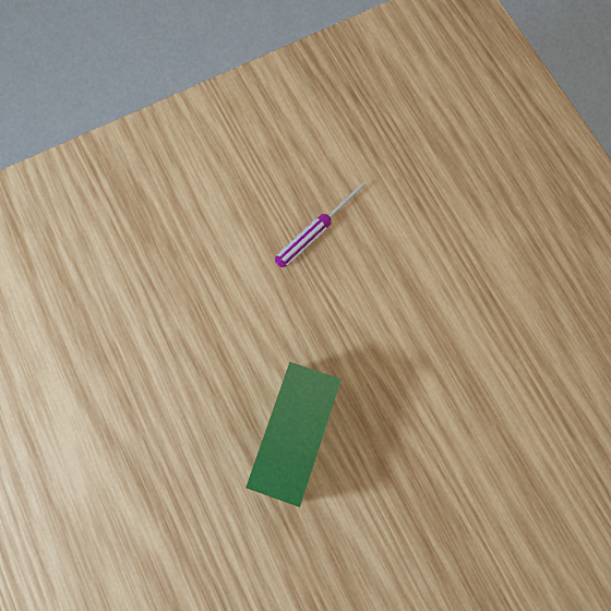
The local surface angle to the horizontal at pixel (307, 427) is 0°.
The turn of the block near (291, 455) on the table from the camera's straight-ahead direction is 18°.
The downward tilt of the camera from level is 76°.
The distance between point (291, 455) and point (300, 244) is 18.9 cm.
